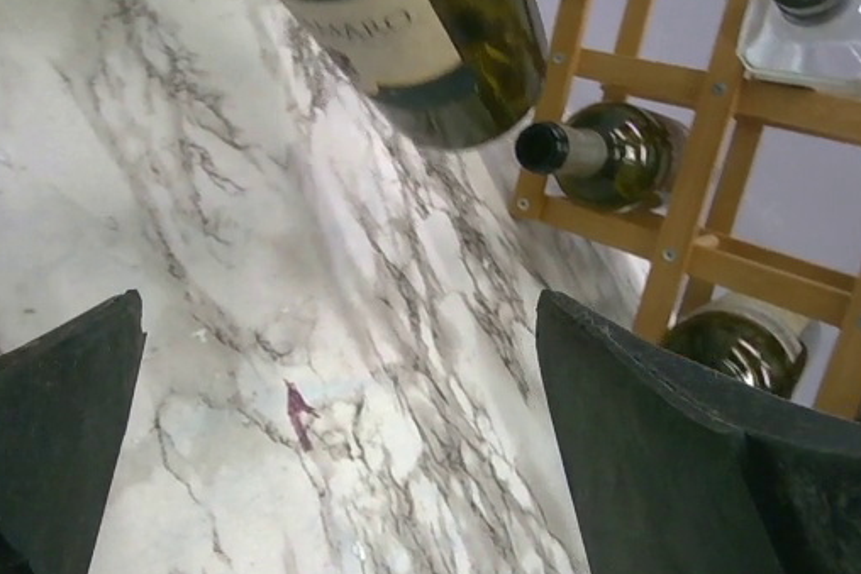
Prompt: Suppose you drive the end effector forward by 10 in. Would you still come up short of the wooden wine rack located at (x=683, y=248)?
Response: no

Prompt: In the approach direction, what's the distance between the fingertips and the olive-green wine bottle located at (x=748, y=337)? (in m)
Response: ~0.110 m

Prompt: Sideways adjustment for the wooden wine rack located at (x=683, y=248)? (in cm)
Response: right by 20.6 cm

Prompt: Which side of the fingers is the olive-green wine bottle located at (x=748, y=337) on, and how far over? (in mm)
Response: right by 226 mm

